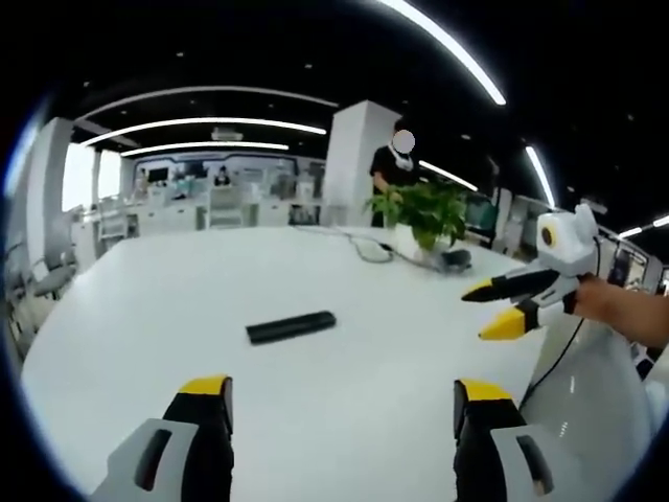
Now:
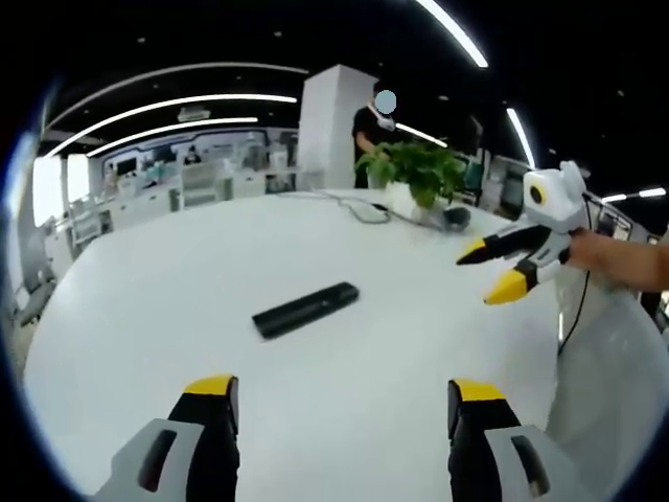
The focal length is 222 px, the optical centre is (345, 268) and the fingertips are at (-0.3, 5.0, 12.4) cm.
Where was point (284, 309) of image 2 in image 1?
[275, 324]
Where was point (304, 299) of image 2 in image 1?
[293, 319]
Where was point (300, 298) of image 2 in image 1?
[290, 318]
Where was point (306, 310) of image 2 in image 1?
[293, 327]
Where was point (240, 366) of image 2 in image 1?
[236, 369]
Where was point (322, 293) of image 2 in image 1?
[308, 316]
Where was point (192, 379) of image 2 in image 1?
[188, 379]
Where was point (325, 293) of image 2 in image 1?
[310, 317]
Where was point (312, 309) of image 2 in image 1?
[298, 326]
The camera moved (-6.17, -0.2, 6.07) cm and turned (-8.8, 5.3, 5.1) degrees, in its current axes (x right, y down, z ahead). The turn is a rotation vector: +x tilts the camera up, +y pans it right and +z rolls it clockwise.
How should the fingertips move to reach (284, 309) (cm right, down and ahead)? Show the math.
Same point in image 1: (275, 324)
Lens distortion: too large to triangulate
Depth by eye ~ 26.6 cm
Right of the camera ~ -7.6 cm
Down from the camera ~ 5.1 cm
Offset = (right, down, depth) - fingertips = (-7.6, 5.1, 26.6) - (-0.3, 5.0, 12.4) = (-7.3, 0.1, 14.2) cm
Between the fingers? no
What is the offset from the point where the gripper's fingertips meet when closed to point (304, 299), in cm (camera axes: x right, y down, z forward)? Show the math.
Same point in image 1: (293, 319)
Lens distortion: too large to triangulate
Depth by eye ~ 28.7 cm
Right of the camera = (x - centre x) * depth / focal length = (304 - 345) * 28.7 / 222 = -5.3 cm
Down from the camera = (y - centre y) * depth / focal length = (299 - 268) * 28.7 / 222 = 4.0 cm
Offset = (right, down, depth) - fingertips = (-5.3, 4.0, 28.7) - (-0.3, 5.0, 12.4) = (-5.0, -1.0, 16.3) cm
Between the fingers? no
